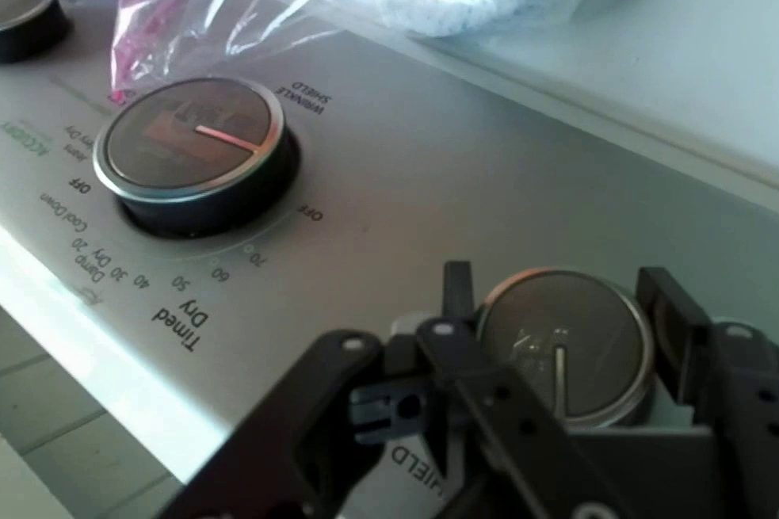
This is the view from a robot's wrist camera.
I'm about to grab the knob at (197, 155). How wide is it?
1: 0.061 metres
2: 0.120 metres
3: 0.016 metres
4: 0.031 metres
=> 1
